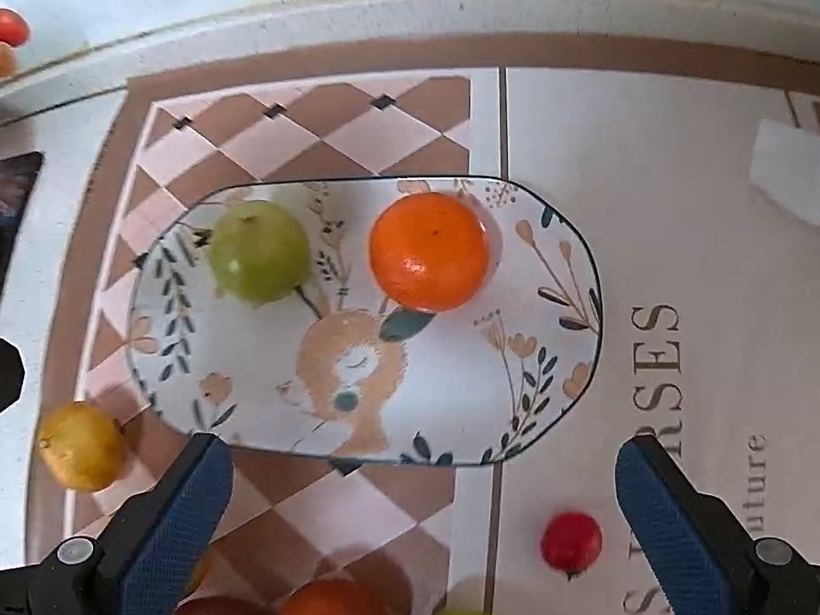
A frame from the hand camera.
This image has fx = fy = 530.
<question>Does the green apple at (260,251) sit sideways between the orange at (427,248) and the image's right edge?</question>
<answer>no</answer>
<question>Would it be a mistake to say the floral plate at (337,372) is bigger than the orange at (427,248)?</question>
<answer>no</answer>
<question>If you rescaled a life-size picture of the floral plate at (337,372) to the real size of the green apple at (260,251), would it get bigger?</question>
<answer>no</answer>
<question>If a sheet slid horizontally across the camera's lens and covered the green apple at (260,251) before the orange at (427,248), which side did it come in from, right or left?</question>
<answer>left</answer>
